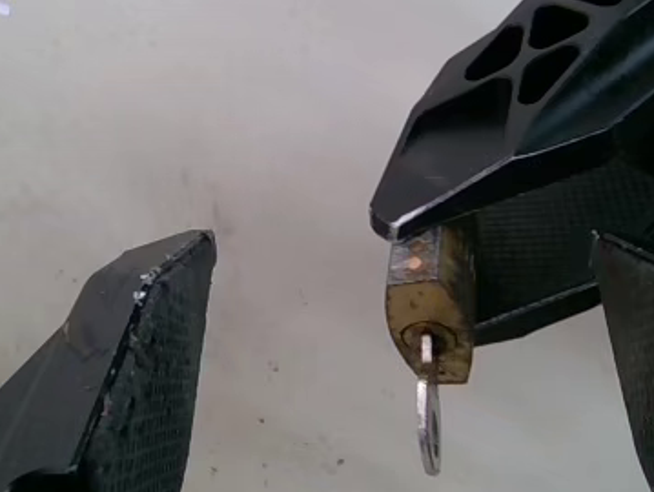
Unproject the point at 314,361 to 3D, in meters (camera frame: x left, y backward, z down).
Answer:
(0.003, -0.178, 0.028)

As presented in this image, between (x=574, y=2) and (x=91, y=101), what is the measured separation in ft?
0.475

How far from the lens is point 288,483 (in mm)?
153

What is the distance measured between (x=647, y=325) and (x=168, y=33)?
198mm

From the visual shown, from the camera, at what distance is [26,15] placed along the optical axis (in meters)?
0.210

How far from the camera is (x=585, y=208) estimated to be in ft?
0.370

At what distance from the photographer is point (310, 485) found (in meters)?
0.155

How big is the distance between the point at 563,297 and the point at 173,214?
113mm

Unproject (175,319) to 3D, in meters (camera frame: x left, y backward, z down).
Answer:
(0.018, -0.085, 0.008)

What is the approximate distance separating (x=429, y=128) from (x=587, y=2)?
1.26 inches

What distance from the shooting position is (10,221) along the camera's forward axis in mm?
162

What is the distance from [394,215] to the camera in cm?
9.4

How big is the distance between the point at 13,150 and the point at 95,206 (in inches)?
0.95

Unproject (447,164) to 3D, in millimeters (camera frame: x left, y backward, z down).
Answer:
(-16, -94, -11)

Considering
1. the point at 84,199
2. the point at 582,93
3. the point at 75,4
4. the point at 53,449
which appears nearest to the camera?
the point at 53,449

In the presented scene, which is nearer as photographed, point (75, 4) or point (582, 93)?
point (582, 93)

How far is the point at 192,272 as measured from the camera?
9.2 centimetres

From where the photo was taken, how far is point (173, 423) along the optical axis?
0.081 meters

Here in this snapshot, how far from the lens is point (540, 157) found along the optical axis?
0.087m

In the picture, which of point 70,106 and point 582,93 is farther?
point 70,106

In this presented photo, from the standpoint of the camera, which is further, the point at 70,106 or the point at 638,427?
the point at 70,106

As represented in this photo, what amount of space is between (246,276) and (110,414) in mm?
123

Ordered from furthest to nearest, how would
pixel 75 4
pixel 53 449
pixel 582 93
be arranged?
pixel 75 4, pixel 582 93, pixel 53 449
